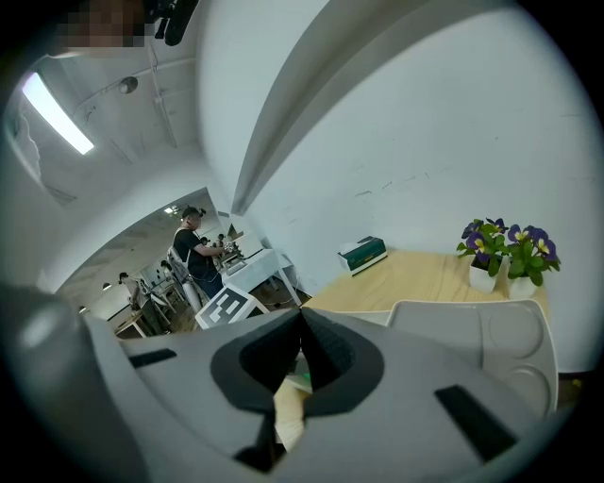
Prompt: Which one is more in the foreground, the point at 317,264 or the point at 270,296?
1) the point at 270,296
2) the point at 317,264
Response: 2)

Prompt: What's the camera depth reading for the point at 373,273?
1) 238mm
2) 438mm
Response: 2)

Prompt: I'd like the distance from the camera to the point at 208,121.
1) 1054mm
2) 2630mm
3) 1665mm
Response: 1)

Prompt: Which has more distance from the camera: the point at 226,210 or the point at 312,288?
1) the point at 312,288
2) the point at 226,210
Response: 2)

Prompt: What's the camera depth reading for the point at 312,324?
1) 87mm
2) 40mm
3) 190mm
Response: 1)

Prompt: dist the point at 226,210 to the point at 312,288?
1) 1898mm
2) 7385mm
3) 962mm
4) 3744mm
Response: 1)

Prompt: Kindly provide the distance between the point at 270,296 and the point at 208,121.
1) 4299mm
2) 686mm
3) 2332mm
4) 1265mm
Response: 3)

